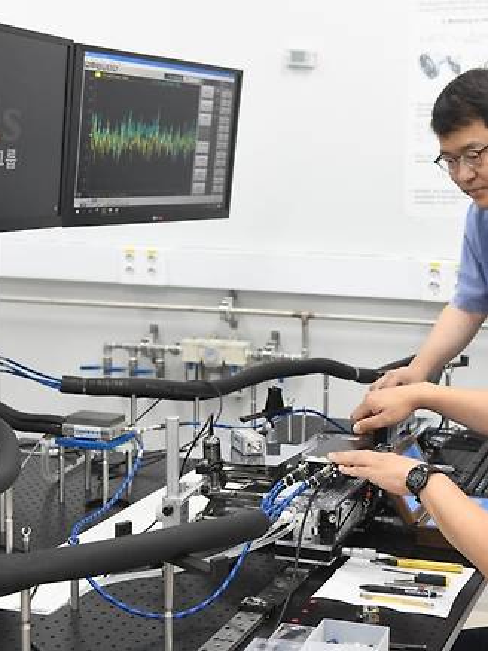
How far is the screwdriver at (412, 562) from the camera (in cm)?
186.2
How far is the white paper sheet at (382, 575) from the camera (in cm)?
175.2
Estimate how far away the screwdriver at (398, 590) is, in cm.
173.7
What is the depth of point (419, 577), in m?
1.779
